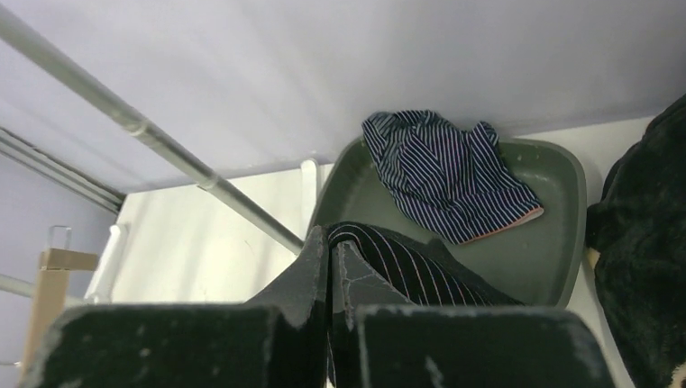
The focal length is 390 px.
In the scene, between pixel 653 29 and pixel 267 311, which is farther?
pixel 653 29

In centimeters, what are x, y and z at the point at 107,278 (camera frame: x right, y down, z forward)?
(-48.5, 17.4, 78.8)

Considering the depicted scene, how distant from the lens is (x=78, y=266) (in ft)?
1.432

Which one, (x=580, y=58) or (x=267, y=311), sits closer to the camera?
(x=267, y=311)

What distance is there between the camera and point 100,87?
319mm

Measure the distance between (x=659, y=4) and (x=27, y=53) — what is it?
59.5cm

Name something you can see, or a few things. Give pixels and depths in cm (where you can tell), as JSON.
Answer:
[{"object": "bin", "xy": [549, 242], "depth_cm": 50.6}, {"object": "cloth", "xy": [405, 266]}]

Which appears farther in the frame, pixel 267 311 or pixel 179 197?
pixel 179 197

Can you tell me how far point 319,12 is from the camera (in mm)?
464

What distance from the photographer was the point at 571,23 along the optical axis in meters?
0.445

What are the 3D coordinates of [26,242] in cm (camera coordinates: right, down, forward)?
(-64.6, 9.9, 77.4)

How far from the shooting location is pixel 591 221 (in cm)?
45.6

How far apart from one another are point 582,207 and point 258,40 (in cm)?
45.0

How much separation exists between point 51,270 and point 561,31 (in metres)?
0.637

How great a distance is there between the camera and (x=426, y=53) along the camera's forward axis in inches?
19.81

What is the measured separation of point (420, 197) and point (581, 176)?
204 mm

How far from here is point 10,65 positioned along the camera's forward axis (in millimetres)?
585

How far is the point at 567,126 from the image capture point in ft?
1.908
